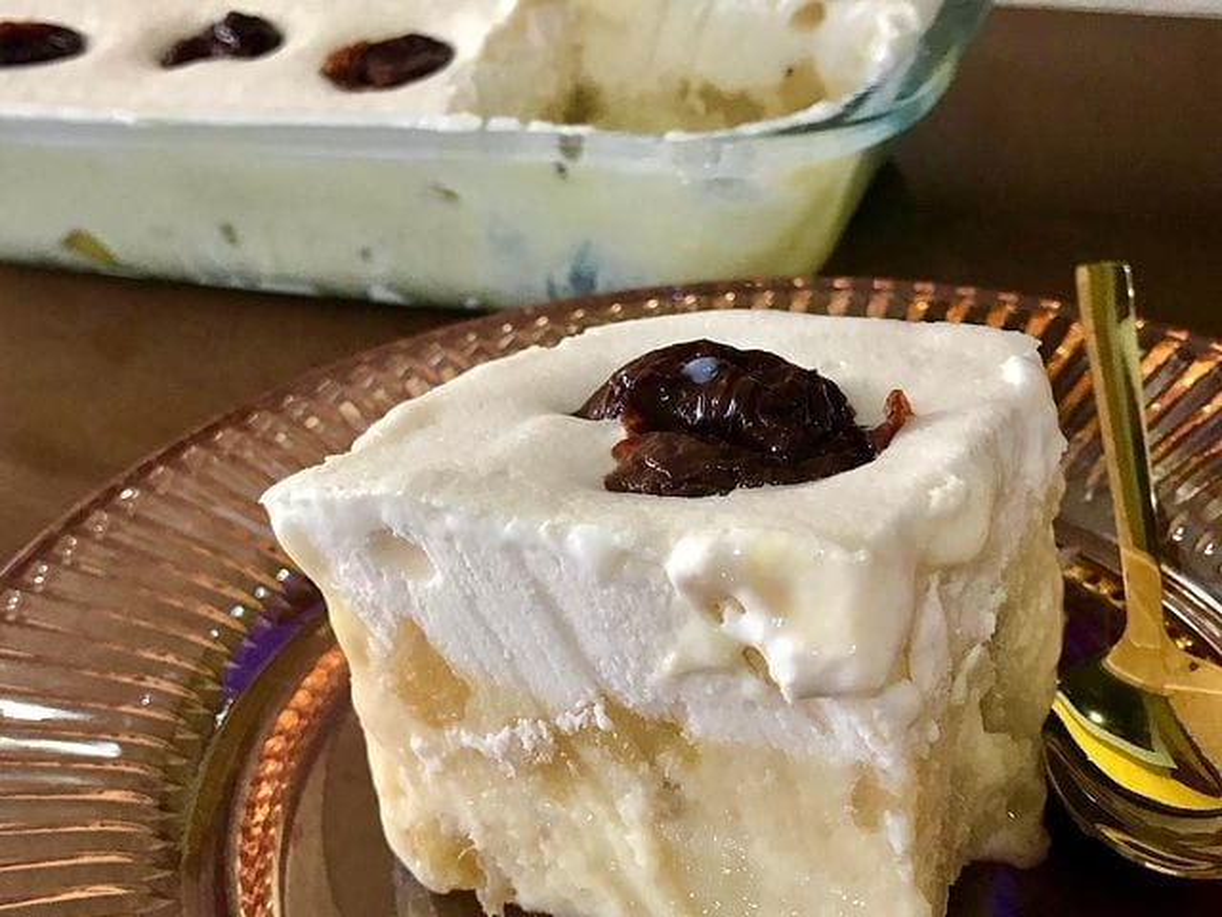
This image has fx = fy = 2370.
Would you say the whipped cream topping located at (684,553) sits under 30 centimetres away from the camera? yep
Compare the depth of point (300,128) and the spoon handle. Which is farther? Farther: point (300,128)
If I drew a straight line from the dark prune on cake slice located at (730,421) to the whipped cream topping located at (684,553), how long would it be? 2.3 centimetres or so.
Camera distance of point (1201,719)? Approximately 28.5 centimetres.
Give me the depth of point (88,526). 32.5 centimetres or so.
